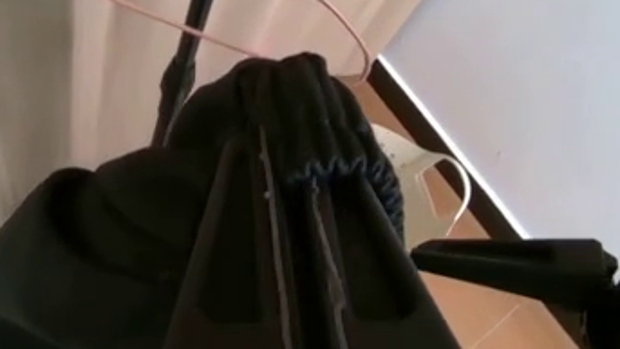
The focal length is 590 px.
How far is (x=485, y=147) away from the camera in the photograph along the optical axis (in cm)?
161.3

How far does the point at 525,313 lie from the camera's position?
164.7 centimetres

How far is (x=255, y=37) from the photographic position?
1114 mm

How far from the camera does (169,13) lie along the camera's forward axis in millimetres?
890

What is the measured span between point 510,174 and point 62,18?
1.214m

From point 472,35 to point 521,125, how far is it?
25.0 centimetres

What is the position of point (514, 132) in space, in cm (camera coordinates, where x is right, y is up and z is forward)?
(49.7, 10.5, 152.9)

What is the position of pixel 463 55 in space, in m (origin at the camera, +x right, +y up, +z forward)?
(0.379, 0.301, 1.538)

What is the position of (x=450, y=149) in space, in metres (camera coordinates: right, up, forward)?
(0.381, 0.072, 1.691)

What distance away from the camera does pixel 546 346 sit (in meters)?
1.626

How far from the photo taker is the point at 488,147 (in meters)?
1.603

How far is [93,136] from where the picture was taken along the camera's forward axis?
112.2cm

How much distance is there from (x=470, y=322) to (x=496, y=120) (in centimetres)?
51.9

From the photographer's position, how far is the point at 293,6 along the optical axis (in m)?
1.152

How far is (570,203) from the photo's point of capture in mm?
1500
